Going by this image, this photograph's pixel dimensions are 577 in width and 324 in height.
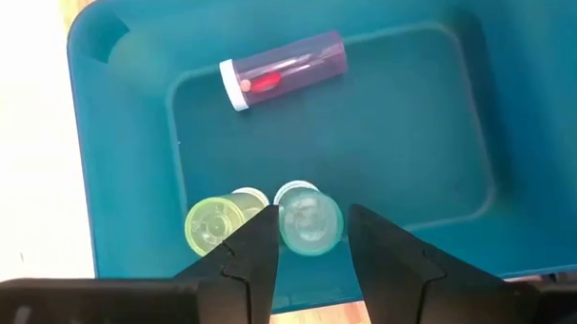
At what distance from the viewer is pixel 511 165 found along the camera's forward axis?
15.3 centimetres

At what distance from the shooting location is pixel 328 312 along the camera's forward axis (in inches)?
6.59

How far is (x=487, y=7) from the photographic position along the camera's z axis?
0.476ft

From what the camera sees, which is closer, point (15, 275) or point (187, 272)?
point (187, 272)

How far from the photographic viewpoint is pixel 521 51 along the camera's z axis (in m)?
0.13

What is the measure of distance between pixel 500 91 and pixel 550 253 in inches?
3.11

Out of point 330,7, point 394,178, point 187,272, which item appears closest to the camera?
point 187,272

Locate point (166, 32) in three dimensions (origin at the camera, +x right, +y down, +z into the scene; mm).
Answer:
(-57, -60, 142)

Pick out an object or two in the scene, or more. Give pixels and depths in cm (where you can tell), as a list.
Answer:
- yellow-green bottle (217,223): 11.2 cm
- pale green bottle (310,221)
- pink bottle (284,68): 16.0 cm

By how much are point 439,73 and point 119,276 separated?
18.1 centimetres

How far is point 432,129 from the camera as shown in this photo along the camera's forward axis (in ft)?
0.55

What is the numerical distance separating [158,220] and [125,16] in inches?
3.58

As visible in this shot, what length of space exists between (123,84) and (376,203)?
14.1 centimetres

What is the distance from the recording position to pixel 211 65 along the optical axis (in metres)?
0.18

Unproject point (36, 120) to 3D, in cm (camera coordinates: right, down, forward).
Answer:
(-15.6, -2.6, 18.7)

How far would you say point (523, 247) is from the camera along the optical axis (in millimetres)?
121

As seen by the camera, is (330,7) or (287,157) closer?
(330,7)

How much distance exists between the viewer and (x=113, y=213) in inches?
4.77
